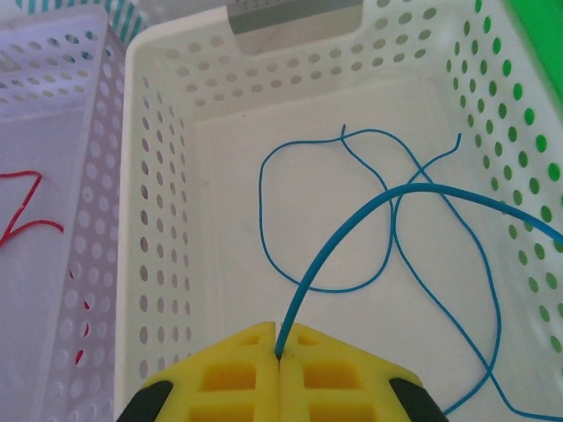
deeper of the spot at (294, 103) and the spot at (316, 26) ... spot at (294, 103)
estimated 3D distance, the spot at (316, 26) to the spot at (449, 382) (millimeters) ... 225
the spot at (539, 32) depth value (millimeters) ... 149
